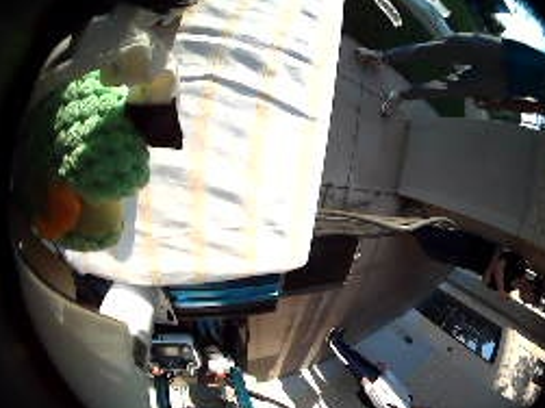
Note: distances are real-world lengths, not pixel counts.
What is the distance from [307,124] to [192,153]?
0.461 ft

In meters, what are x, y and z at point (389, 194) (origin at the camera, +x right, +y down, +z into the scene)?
(1.110, -0.091, 1.304)

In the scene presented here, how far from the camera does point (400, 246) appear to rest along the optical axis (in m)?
1.627

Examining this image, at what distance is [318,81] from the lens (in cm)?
17.9

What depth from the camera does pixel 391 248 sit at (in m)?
1.568

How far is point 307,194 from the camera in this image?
218mm

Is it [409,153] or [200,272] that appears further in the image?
[409,153]

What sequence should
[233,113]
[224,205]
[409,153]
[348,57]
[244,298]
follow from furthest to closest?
[409,153] → [348,57] → [244,298] → [224,205] → [233,113]

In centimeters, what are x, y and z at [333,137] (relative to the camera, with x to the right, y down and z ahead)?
(40.1, -45.5, 101.0)

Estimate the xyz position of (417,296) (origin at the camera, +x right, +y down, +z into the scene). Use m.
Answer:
(3.407, 2.338, 2.623)

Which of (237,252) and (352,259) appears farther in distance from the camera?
(352,259)

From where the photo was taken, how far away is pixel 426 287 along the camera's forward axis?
2.742 m

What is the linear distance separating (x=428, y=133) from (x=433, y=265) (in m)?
3.354

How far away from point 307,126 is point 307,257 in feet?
0.626

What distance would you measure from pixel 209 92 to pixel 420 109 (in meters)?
2.145

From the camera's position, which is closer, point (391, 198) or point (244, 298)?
point (244, 298)

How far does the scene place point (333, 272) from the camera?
2.275ft

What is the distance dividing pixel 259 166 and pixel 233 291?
10.05 inches

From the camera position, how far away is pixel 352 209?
3.998 ft

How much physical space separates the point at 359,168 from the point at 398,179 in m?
0.582

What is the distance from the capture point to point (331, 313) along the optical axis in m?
1.557

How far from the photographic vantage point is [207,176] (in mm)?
179

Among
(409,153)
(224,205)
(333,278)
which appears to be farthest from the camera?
(409,153)
